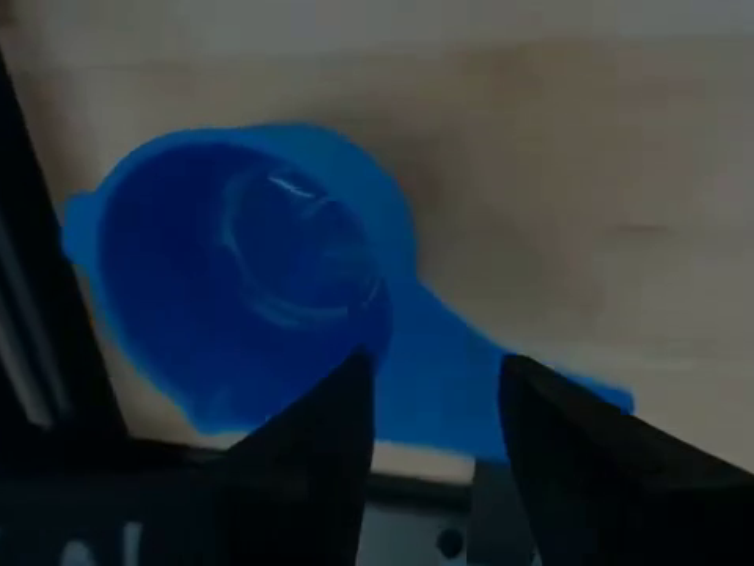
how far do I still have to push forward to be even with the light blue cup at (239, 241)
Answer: Close to 6.5 centimeters.
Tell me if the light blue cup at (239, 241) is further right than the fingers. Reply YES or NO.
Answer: NO
